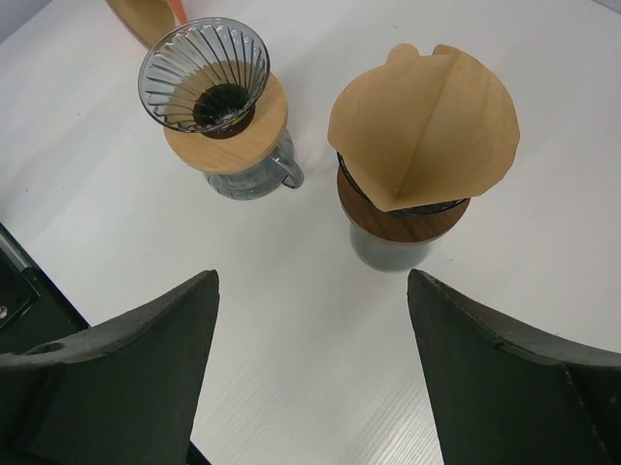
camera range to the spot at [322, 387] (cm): 38
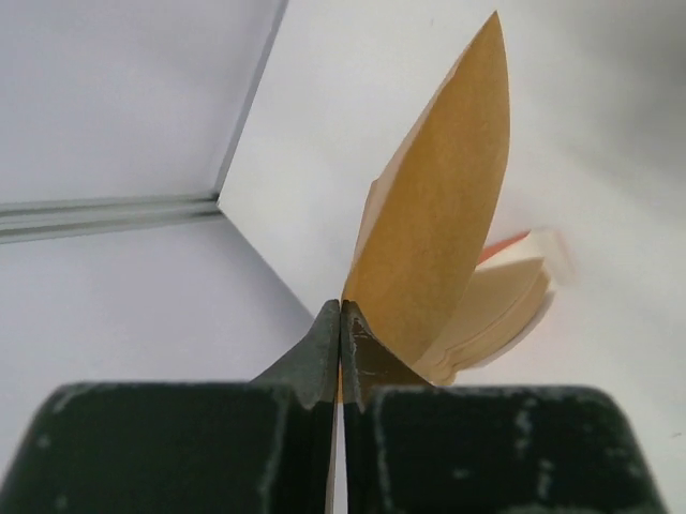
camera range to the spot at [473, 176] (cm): 12
